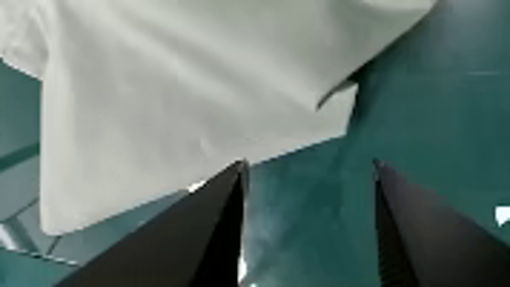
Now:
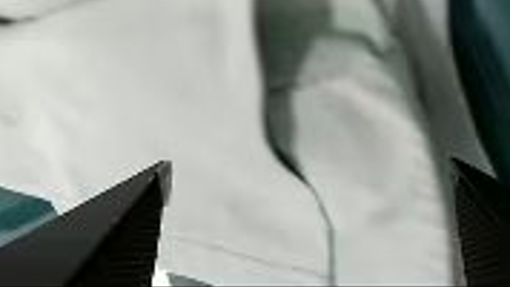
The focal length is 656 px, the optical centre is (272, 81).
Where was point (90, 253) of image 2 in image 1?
on the gripper
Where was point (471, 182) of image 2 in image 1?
on the gripper
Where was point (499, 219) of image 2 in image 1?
on the gripper
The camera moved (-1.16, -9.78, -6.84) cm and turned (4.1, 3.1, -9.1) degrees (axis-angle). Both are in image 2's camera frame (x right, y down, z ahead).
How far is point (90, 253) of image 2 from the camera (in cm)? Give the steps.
Same point in image 1: it moves with the camera, so can't triangulate
Estimated depth ≈ 12.3 cm
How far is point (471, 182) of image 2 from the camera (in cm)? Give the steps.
Same point in image 1: it moves with the camera, so can't triangulate
Estimated depth ≈ 16.7 cm
